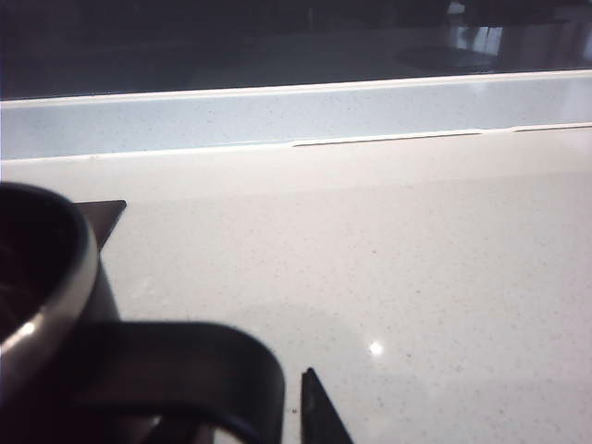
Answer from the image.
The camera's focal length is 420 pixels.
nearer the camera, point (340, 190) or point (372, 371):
Point (372, 371)
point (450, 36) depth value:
16.4 in
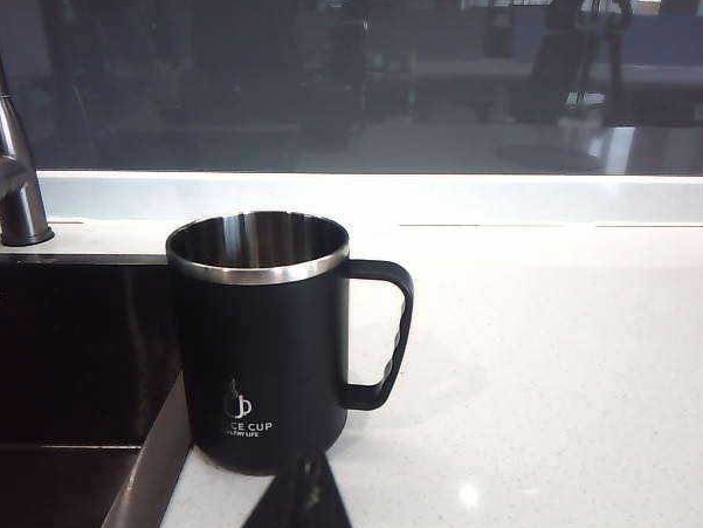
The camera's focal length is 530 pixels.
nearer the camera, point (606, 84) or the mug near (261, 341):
The mug near (261, 341)
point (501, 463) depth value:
10.5 in
